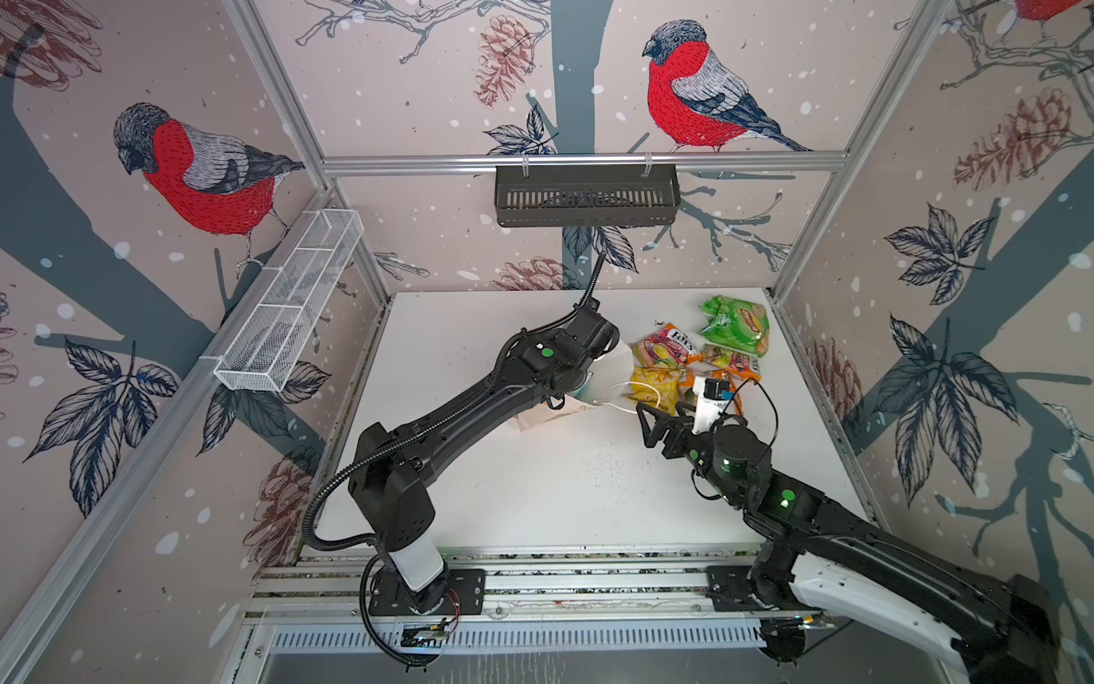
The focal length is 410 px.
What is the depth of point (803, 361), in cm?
113.2
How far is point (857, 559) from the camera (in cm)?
49.5
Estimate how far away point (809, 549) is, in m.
0.530
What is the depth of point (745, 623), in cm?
71.5
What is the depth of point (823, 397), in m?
1.060
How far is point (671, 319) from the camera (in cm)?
114.7
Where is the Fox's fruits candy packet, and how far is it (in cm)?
(670, 346), 106.2 cm
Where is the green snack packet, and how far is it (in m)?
(742, 324), 1.043 m
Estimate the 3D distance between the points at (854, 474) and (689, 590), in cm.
49.1
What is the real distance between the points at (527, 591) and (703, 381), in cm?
50.0
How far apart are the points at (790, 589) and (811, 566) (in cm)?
4.7
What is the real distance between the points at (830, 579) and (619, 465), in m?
0.406
